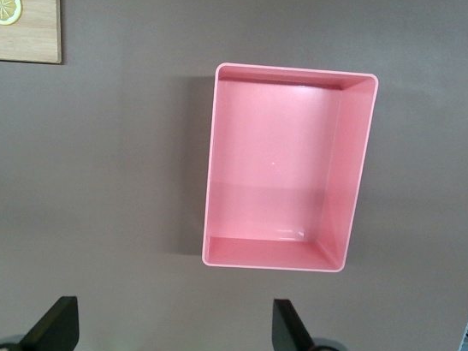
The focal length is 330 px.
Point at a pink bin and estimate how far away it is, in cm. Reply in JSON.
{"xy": [290, 127], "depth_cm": 59.3}
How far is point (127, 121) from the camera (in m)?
0.590
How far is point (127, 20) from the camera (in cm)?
54.9
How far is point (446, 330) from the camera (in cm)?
69.8
